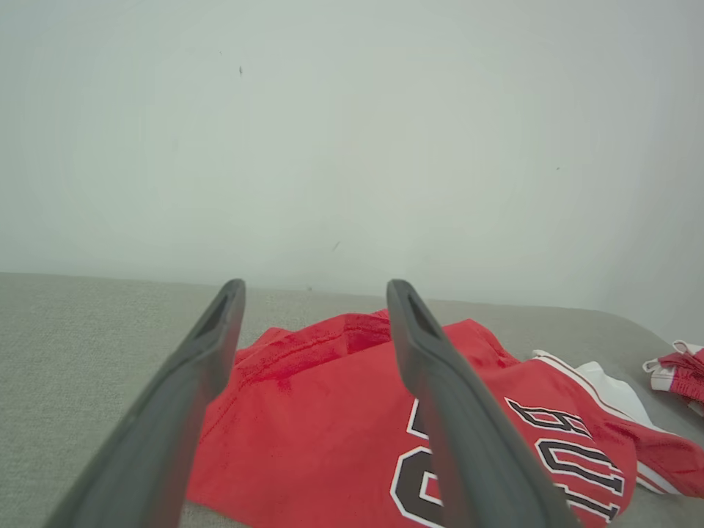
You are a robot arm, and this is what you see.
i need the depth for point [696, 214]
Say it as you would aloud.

eight hundred sixteen millimetres

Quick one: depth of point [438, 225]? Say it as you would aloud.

six hundred forty-six millimetres

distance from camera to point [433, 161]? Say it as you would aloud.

five hundred eighty-eight millimetres

